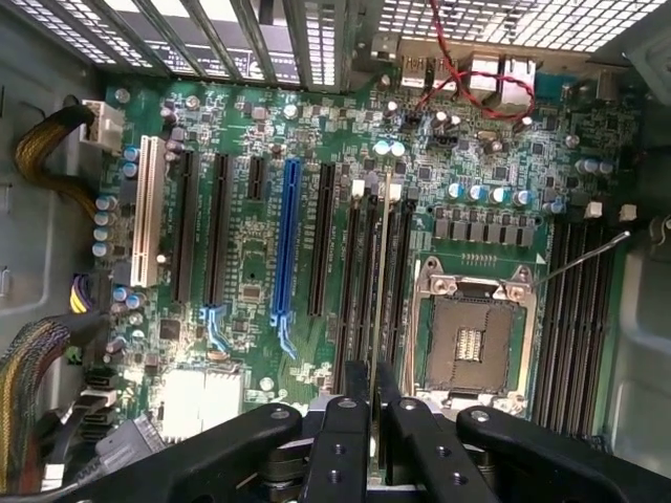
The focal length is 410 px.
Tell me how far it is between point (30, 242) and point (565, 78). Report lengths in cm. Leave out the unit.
29.9
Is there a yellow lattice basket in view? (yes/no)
no
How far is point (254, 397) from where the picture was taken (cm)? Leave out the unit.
25.0
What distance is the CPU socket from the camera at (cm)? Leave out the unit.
24.9
